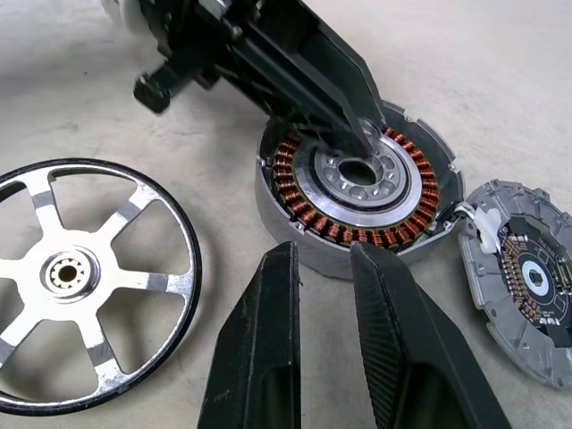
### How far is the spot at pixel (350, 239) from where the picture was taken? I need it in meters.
0.089 m

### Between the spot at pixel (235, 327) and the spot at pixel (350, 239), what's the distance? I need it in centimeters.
4.0 cm

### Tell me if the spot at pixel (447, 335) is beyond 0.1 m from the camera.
No

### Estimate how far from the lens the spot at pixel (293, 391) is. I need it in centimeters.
5.0 cm

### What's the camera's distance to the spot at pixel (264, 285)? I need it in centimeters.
6.6 cm

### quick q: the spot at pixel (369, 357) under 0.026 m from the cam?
No

